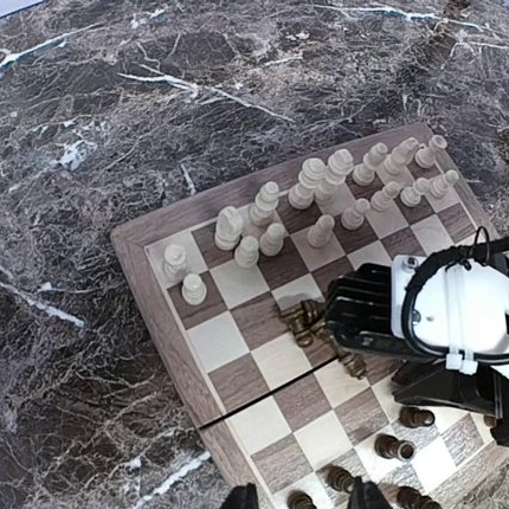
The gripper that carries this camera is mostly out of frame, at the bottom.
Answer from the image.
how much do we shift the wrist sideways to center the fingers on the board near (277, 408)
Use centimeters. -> left: 1.4 centimeters
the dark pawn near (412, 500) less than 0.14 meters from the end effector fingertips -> no
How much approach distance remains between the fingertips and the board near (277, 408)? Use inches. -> 5.2 inches
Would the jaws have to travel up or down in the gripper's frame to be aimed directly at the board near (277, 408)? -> down
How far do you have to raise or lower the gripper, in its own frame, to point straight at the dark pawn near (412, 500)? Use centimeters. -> down: 13.8 centimeters
